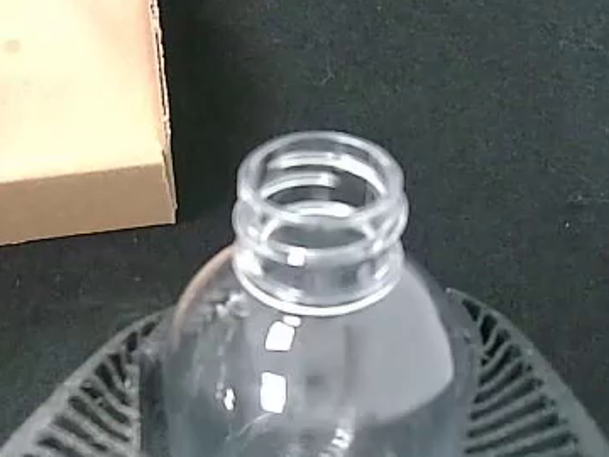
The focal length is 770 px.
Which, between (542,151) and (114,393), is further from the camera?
(542,151)

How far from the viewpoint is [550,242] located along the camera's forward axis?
0.261 meters

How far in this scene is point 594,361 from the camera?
24.8 centimetres

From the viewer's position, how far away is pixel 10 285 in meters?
0.248

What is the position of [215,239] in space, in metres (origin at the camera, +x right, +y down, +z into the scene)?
(-0.030, 0.004, 0.257)

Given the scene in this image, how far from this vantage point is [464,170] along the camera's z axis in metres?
0.270

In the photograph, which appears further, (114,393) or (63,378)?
(63,378)

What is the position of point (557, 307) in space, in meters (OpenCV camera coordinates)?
(0.084, 0.026, 0.253)

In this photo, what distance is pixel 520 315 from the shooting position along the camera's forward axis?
0.252 metres

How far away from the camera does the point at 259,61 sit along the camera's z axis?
282 mm

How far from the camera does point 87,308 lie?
0.247 metres

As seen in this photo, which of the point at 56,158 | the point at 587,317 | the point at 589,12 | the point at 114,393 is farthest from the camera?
the point at 589,12

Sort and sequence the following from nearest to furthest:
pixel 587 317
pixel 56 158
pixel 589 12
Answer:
pixel 56 158 → pixel 587 317 → pixel 589 12

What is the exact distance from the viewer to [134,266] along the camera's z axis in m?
0.252

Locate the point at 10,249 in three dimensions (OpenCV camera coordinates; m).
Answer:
(-0.096, 0.007, 0.252)

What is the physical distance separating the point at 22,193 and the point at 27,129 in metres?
0.055

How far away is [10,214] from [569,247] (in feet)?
0.593

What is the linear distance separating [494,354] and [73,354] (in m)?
0.164

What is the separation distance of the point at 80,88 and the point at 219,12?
59mm

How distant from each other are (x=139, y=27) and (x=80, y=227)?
82 millimetres

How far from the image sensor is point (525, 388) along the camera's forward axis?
106 mm

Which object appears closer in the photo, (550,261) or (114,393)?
(114,393)

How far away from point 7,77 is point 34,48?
15mm
